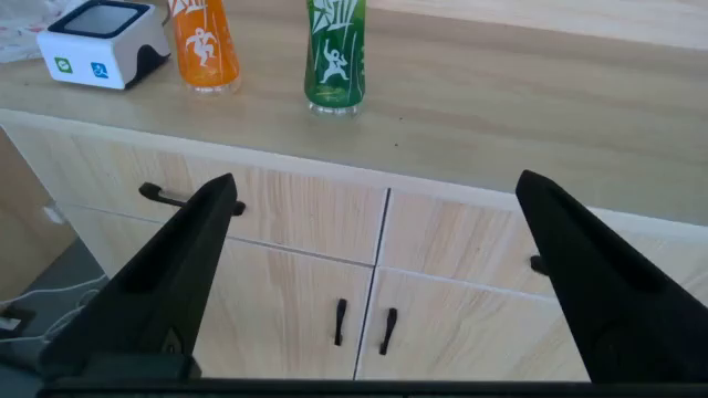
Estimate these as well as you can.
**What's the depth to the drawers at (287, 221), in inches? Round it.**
That's 16 in.

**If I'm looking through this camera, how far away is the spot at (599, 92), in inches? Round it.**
Around 19 in.

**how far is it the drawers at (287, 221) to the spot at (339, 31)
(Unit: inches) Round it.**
Approximately 8 in.

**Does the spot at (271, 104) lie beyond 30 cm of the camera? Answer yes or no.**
yes

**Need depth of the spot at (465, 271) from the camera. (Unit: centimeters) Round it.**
Roughly 44 cm.

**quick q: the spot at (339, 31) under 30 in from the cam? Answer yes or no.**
yes

